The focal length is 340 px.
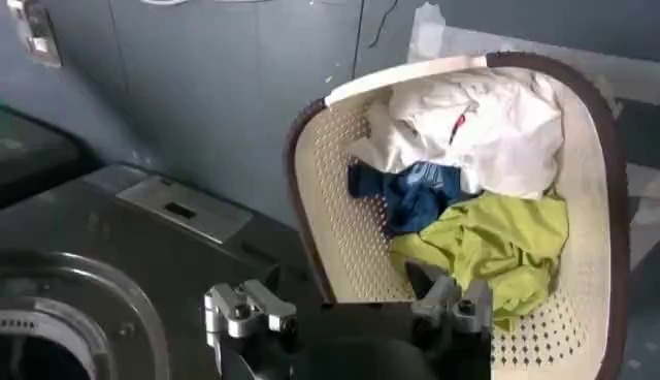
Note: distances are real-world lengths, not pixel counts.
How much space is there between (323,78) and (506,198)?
1.025 feet

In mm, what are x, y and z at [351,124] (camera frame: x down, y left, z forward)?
(-89, -26, 434)

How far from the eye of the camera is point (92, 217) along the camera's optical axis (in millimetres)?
591

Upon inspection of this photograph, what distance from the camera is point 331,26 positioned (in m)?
0.48

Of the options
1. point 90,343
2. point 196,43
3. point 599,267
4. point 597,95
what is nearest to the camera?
point 597,95

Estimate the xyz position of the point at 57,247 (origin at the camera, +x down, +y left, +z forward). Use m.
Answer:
(0.083, 0.429, 0.529)

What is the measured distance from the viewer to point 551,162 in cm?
37.6

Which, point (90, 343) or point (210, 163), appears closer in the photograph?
point (90, 343)

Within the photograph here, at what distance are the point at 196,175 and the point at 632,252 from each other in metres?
0.76

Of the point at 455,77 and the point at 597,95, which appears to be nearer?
the point at 597,95

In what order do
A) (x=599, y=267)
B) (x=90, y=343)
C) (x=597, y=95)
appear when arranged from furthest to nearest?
(x=90, y=343) > (x=599, y=267) > (x=597, y=95)

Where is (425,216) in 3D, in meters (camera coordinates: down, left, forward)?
(0.031, -0.132, 0.477)

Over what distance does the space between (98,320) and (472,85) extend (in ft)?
1.82

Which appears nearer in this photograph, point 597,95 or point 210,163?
point 597,95

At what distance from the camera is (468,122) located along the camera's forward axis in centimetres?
38.0

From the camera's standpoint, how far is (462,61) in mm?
240

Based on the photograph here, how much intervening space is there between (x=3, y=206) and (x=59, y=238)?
231 mm

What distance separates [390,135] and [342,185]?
89mm

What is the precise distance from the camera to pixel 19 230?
55.1 centimetres

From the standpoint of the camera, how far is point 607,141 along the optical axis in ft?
0.76

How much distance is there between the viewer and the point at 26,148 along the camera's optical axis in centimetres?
73.8

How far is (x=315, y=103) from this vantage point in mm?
313

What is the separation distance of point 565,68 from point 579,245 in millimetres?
258
